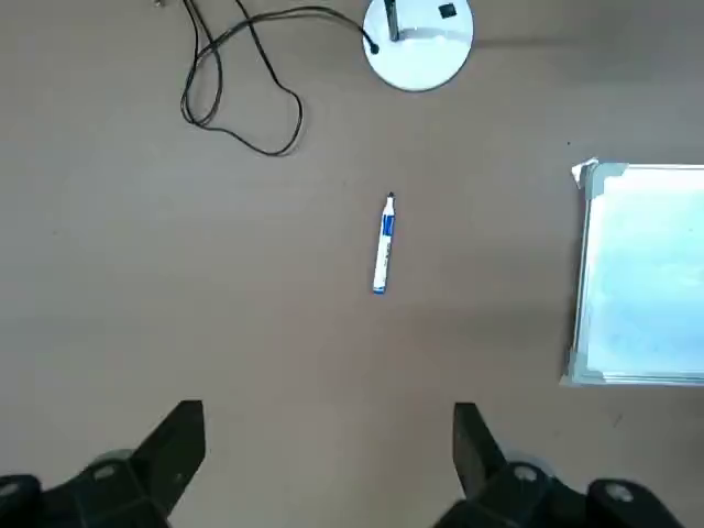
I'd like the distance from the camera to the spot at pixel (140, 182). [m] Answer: 0.592 meters
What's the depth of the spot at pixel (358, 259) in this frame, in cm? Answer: 58.9 centimeters
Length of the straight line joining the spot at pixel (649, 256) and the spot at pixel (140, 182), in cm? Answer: 70.0 centimeters
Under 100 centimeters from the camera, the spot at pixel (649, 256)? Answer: Yes
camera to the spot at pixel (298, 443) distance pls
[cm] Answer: 62.5 centimeters
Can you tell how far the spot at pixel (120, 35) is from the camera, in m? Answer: 0.570 meters
